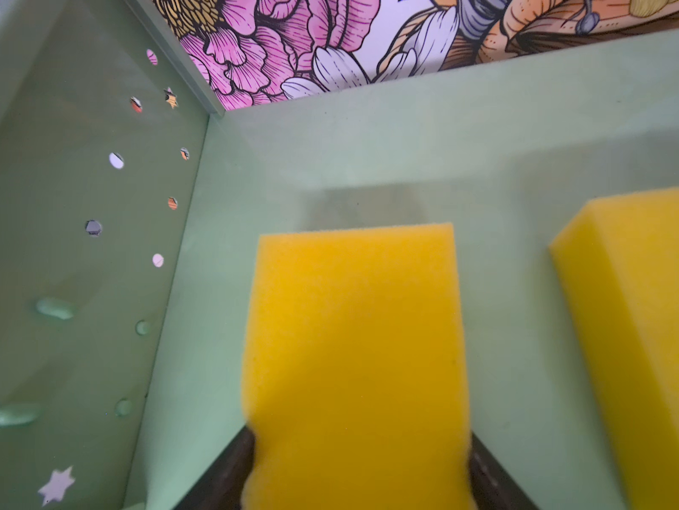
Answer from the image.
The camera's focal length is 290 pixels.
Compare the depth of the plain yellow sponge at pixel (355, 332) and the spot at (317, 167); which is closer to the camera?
The plain yellow sponge at pixel (355, 332).

